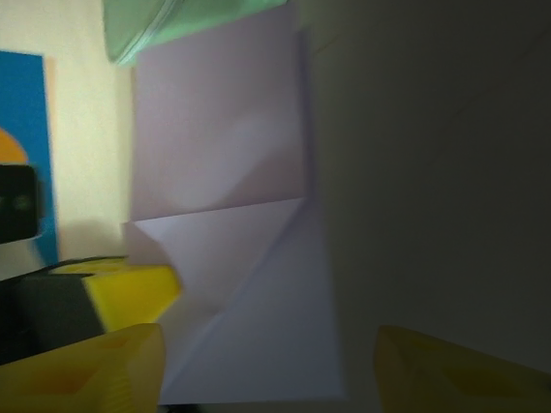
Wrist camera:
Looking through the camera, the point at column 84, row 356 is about 7.2 cm away.
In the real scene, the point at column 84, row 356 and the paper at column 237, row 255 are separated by 10.1 cm, point to point.
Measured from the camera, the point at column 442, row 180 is 20.3 cm away.
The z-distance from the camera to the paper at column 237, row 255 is 17.1 cm.
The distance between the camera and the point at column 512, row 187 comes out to 17.5 cm.
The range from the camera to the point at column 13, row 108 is 58.6 cm.
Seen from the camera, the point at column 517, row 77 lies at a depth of 17.0 cm.
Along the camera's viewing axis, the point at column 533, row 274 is 17.2 cm out.
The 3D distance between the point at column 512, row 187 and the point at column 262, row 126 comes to 11.7 cm.
